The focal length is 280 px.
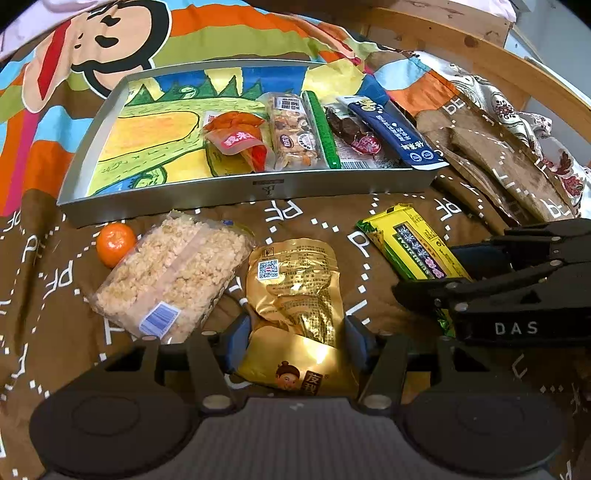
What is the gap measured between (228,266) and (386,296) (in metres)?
0.098

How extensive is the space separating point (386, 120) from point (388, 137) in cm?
3.3

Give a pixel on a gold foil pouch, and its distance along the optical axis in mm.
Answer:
(295, 292), 150 mm

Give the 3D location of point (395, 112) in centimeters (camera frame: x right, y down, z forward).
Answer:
(11.6, -17.2, 27.9)

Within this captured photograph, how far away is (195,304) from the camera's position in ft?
0.440

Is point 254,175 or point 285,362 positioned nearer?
point 285,362

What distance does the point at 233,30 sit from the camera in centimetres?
33.0

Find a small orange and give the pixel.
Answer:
(115, 244)

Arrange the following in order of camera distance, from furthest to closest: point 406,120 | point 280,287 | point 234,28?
point 234,28, point 406,120, point 280,287

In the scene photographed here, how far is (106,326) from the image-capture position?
0.426ft

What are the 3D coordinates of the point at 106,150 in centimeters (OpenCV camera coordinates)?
(-21.1, -11.6, 23.1)

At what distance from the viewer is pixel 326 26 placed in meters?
0.429

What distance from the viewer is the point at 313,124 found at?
0.247m

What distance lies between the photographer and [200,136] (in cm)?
25.5

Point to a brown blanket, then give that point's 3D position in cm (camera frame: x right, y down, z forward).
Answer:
(324, 217), at (2.1, -3.0, 20.9)

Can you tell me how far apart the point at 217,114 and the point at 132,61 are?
0.211 metres

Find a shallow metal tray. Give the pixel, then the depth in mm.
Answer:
(236, 190), 197 mm

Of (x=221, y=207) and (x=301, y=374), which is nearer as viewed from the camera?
(x=301, y=374)

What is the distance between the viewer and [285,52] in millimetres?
370

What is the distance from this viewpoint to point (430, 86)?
1.038 feet

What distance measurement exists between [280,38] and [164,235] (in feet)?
1.392
